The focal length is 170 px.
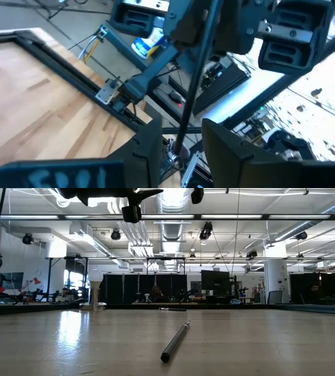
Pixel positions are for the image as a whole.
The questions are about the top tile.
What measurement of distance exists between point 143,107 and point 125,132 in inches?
11.06

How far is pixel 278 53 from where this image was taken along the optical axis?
0.150m

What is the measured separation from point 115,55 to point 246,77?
2.912 m

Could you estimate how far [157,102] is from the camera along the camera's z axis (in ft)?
3.156

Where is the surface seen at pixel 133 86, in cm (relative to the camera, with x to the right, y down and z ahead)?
(-11.9, -3.1, 56.7)

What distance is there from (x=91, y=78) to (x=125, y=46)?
0.893 ft

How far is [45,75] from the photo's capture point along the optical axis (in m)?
0.502

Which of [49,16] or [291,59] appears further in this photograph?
[49,16]

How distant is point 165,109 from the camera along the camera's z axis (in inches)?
38.43

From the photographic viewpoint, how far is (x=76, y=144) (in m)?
0.425

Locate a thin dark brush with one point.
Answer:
(194, 78)

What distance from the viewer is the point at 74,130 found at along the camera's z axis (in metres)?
0.448

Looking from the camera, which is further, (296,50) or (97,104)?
(97,104)

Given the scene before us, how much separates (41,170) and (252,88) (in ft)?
14.133

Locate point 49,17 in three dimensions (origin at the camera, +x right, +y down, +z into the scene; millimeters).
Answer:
(-1765, -1143, 2463)

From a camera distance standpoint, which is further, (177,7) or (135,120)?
(135,120)

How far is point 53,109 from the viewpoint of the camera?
1.456ft

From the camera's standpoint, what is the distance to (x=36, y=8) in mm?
2379
